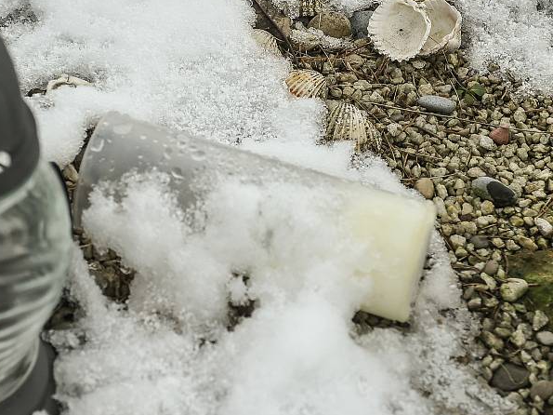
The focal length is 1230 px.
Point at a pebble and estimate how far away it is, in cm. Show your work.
Location: (493, 192)
Edge pixels: (472, 181), (516, 202)
Apparent span = √((516 - 472)² + (202 - 181)²) = 49 px
Physical span ≈ 2.6 cm
Depth = focal length × physical span / apparent span = 1230 × 2.6 / 49 = 65.3 cm
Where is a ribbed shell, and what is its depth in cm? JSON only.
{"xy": [399, 28], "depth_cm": 74.7}
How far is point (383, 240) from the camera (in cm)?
56.9
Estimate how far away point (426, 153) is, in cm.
69.0
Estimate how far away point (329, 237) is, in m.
0.57
